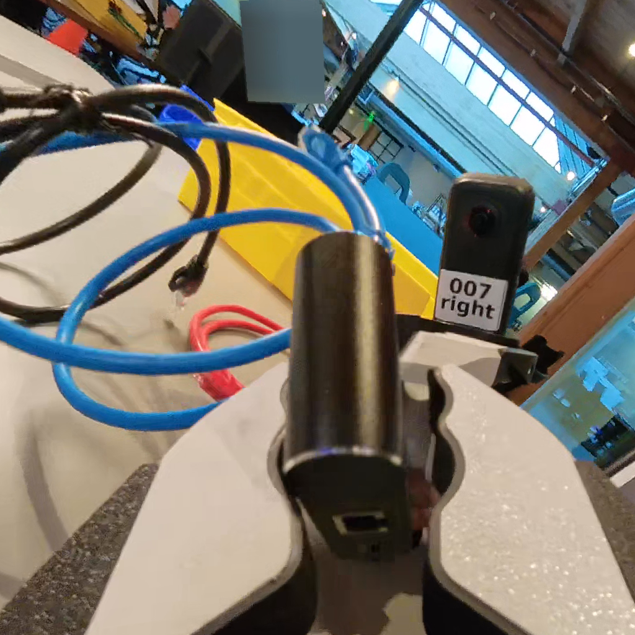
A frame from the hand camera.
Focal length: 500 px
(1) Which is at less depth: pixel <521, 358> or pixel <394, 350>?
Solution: pixel <394, 350>
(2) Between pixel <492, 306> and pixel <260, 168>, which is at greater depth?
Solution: pixel <260, 168>
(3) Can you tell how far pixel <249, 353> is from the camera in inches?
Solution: 5.9
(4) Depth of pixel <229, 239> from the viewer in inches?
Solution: 21.9
